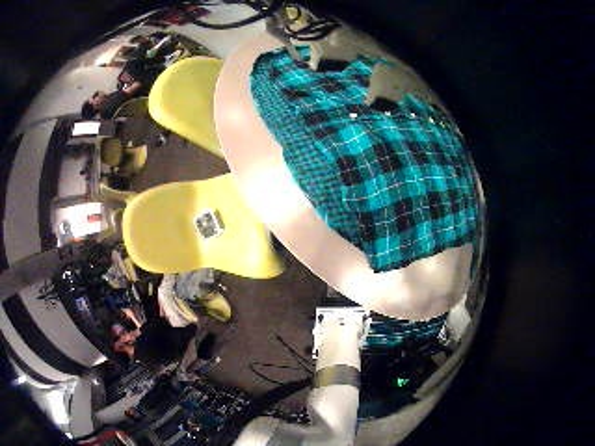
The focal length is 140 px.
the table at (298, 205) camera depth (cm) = 21.1
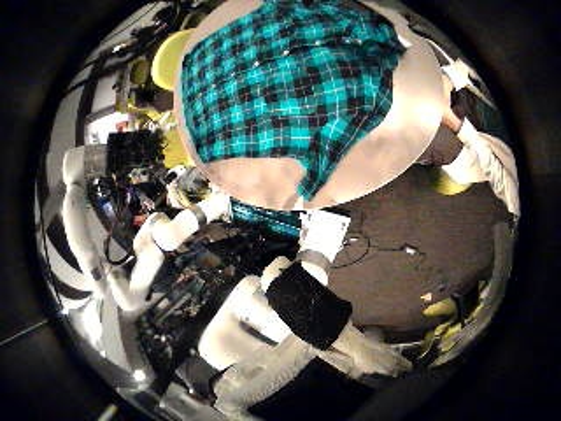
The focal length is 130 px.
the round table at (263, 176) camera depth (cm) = 35.4
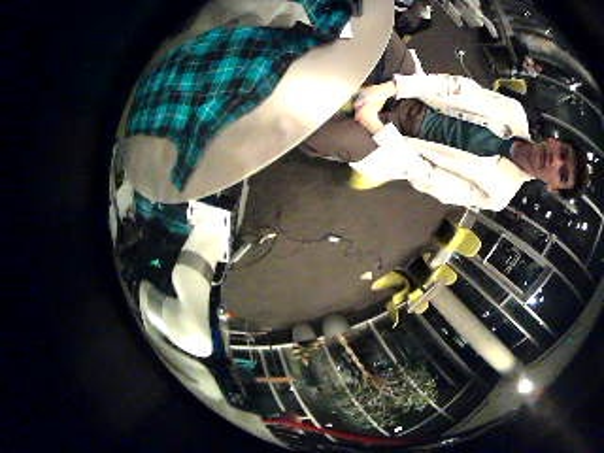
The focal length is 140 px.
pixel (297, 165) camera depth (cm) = 93.2
